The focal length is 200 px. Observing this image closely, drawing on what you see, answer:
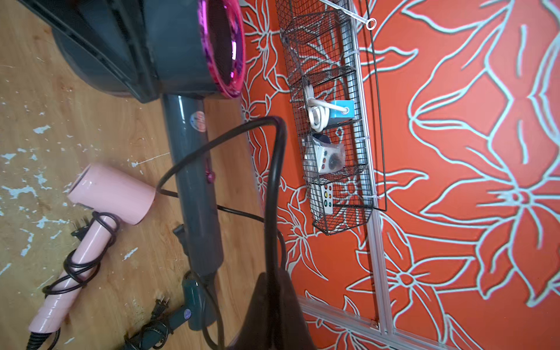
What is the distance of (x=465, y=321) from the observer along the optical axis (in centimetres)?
48.2

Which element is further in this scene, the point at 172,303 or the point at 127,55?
the point at 172,303

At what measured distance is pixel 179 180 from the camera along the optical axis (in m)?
0.171

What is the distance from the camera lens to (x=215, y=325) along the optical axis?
0.553 m

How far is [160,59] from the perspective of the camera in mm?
119

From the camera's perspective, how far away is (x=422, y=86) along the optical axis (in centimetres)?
42.9

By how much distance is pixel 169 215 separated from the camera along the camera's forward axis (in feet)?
1.562

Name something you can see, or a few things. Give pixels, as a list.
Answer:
- black cord (274, 182)

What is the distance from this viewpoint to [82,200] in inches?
12.40

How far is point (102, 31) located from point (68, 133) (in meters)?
0.353

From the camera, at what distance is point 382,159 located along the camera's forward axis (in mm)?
500

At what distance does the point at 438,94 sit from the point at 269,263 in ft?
1.712

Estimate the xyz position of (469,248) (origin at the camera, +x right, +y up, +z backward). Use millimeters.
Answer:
(445, -166, -446)

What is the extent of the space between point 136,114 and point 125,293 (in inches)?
13.78

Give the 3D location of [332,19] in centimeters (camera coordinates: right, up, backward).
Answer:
(14.9, 36.0, -50.0)

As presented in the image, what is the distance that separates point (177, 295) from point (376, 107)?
2.142 feet

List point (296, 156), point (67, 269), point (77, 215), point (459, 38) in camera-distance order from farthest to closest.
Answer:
point (296, 156)
point (459, 38)
point (77, 215)
point (67, 269)

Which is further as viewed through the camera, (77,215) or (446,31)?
(446,31)
